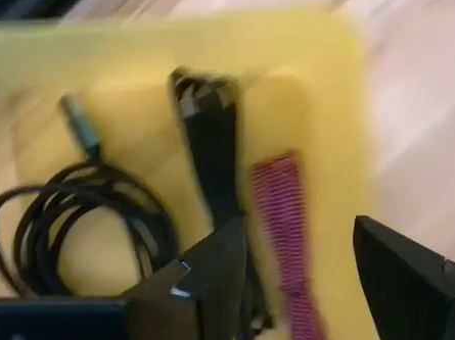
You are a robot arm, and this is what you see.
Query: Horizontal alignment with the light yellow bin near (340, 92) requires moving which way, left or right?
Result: Should be right.
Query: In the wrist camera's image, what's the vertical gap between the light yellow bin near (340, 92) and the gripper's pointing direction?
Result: 0.036 m up in the wrist view.
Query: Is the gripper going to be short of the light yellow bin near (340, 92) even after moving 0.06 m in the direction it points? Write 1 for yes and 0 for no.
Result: 1
